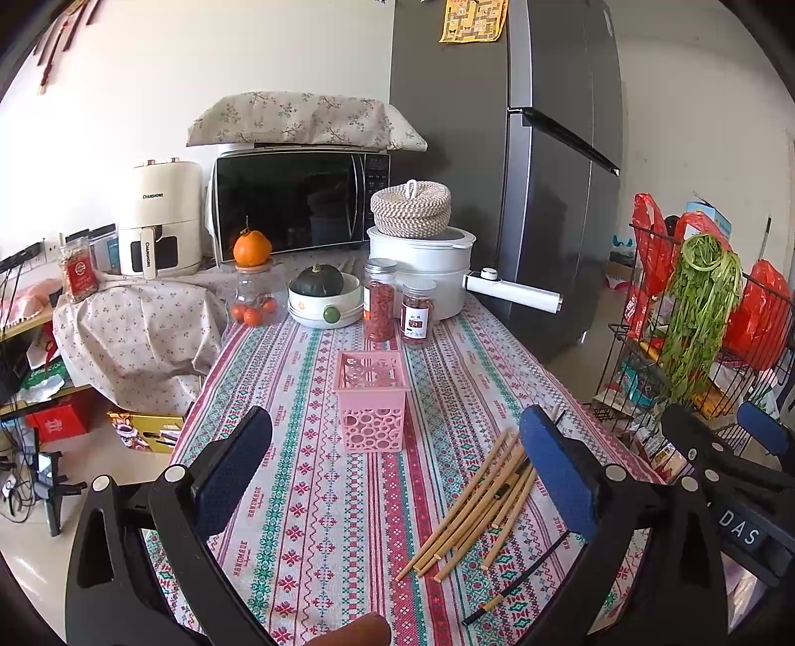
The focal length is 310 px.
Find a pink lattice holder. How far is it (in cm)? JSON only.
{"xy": [362, 420], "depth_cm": 31.8}
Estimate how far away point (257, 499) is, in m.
0.263
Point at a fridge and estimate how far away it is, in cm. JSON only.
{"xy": [520, 120], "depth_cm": 57.2}
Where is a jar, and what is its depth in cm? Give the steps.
Pixel: (379, 270)
Endpoints: (377, 342), (380, 258)
Span in the image = √((380 - 377)² + (342 - 258)²) = 84 px
True span ≈ 15.7 cm
Depth = focal length × true span / span in the image = 310 × 15.7 / 84 = 57.9 cm
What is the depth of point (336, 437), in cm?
36.3
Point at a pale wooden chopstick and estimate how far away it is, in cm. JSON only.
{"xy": [495, 449], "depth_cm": 33.9}
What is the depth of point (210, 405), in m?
0.384
